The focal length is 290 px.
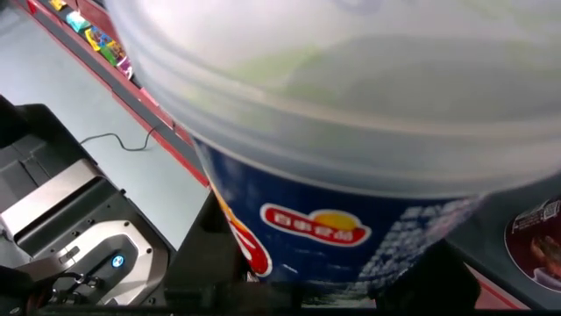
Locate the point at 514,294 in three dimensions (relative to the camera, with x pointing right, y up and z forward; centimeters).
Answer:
(18.4, -10.5, 22.2)

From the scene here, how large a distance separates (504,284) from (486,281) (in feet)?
0.036

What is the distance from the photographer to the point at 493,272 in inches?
8.95

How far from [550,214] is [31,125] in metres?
0.714

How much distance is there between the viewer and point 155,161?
135.4 centimetres

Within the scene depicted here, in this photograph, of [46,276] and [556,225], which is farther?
[46,276]

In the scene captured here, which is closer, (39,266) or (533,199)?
(533,199)

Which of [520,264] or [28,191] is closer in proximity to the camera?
[520,264]

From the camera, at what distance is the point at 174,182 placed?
1.294m

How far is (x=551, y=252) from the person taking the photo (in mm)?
192

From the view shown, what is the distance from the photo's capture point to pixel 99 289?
1.269 feet

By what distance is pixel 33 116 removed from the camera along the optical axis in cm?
53.1

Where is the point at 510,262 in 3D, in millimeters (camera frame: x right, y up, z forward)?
(187, -83, 228)

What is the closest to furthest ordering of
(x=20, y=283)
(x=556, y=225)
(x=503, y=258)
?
(x=556, y=225)
(x=503, y=258)
(x=20, y=283)

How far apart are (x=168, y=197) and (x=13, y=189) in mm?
831

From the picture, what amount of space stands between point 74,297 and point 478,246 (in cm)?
45.8

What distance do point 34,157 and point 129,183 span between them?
89.7 centimetres

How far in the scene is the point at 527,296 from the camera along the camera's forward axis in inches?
8.58

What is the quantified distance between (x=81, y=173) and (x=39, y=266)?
0.149 metres

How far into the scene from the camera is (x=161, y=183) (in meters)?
1.302

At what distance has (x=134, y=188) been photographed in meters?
1.314

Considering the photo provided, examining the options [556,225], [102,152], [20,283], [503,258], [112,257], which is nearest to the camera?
[556,225]

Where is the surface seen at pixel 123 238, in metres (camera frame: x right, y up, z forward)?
(-0.225, -0.117, 0.421)
